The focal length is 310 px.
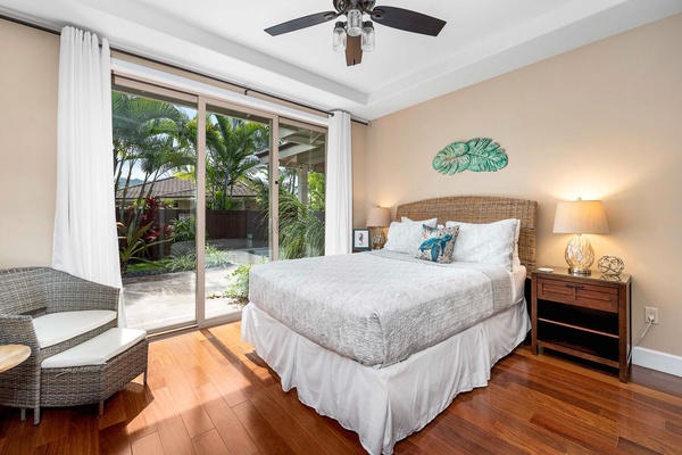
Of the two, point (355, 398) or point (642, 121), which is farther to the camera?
point (642, 121)

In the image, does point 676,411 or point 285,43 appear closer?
point 676,411

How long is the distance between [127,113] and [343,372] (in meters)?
3.02

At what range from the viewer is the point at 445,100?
376cm

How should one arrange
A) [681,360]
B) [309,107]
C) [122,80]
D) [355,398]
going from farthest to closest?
[309,107] > [122,80] > [681,360] > [355,398]

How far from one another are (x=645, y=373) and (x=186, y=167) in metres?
4.41

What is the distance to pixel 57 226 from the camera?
234 centimetres

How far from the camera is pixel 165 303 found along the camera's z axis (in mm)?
3221

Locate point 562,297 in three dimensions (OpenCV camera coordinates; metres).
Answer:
(1.78, 0.56, 2.49)

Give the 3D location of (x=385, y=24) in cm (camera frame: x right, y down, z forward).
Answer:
(29, -133, 203)

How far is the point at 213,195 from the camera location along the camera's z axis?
11.3 feet

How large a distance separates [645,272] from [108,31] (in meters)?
4.67

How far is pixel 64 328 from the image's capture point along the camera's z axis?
75.2 inches

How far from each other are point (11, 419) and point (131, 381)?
1.90 feet

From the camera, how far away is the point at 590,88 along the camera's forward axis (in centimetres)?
270

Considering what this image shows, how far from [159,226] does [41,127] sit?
1.18 metres

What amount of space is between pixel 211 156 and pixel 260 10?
1.58m

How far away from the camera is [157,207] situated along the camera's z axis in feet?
10.3

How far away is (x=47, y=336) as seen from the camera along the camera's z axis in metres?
1.80

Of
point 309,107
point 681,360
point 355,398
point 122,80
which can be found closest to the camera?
point 355,398

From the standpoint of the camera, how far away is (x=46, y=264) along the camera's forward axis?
2398 millimetres

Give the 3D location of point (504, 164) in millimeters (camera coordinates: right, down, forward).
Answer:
(1710, -661, 3244)

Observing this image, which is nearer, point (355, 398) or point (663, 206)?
point (355, 398)
